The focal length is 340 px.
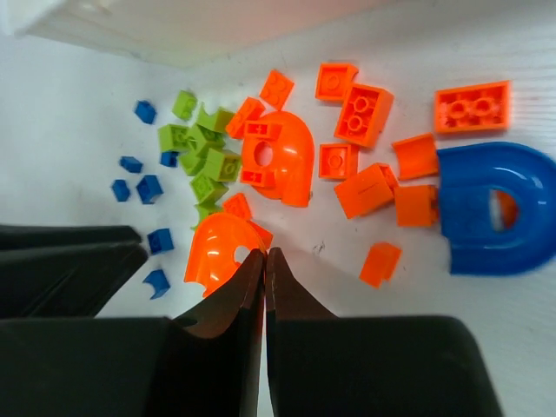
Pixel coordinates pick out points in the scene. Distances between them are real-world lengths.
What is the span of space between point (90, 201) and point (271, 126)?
22.5 centimetres

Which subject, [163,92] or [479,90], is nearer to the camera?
[479,90]

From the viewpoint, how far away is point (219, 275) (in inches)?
6.41

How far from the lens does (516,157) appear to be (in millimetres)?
109

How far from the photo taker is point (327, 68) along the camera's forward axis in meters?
0.156

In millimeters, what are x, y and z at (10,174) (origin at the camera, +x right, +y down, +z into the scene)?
(-340, -47, 429)

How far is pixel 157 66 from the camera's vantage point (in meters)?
0.242

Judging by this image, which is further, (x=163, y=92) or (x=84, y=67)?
(x=84, y=67)

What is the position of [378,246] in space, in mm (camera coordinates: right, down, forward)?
(43, 15, 148)

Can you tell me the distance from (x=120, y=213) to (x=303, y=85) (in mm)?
192

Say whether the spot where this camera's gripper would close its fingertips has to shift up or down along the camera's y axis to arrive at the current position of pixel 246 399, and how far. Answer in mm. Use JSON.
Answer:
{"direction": "down", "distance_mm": 19}

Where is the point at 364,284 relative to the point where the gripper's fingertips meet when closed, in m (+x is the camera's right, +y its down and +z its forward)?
(0.045, 0.015, 0.012)

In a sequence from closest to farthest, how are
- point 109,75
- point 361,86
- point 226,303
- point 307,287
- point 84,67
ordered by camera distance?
point 226,303
point 361,86
point 307,287
point 109,75
point 84,67

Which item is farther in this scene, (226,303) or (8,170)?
(8,170)

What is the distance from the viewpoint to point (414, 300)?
14.8 centimetres

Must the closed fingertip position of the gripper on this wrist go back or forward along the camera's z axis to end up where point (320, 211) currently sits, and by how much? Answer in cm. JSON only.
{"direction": "forward", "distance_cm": 2.4}

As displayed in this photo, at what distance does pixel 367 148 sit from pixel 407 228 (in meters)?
0.040

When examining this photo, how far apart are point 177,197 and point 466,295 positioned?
18.3 centimetres

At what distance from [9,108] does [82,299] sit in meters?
0.376

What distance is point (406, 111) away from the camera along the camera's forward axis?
14.5 cm

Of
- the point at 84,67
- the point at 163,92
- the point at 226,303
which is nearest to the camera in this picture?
the point at 226,303

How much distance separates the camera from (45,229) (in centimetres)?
19.3

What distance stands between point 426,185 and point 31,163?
0.428 metres

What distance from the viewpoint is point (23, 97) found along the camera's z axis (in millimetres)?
391

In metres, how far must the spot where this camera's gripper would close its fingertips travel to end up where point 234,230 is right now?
0.020

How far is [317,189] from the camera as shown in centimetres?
17.3

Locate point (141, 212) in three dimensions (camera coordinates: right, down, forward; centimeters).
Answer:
(-10.7, 0.1, 26.4)
